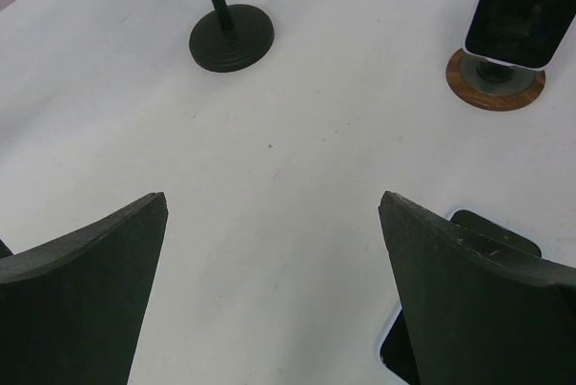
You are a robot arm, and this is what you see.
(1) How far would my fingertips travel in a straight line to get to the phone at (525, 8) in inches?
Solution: 11.3 inches
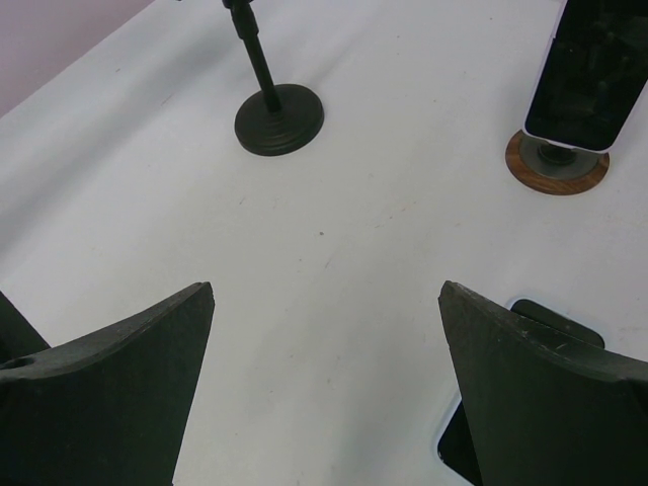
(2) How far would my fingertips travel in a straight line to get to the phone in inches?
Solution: 11.3 inches
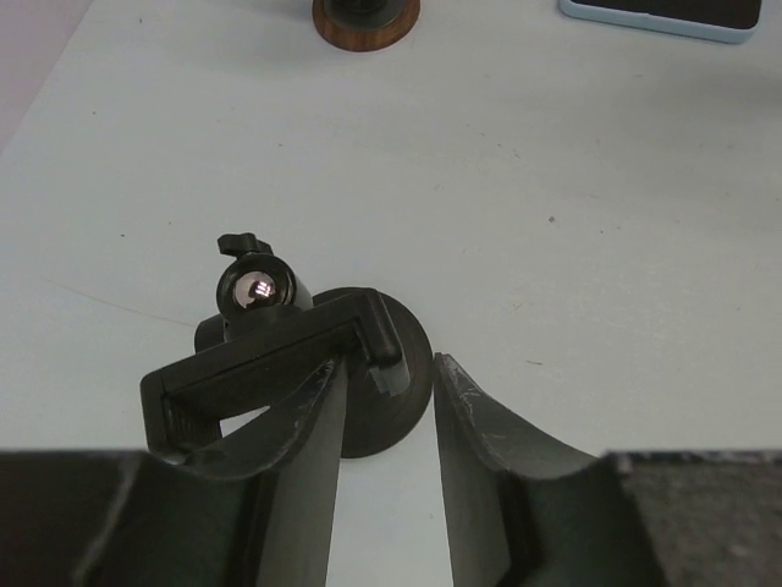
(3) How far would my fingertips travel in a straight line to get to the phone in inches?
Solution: 16.1 inches
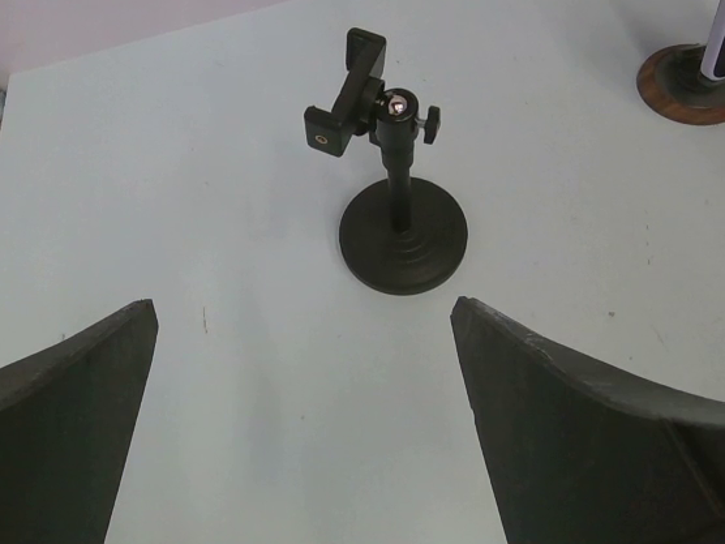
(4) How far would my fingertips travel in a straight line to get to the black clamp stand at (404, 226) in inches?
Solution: 11.7 inches
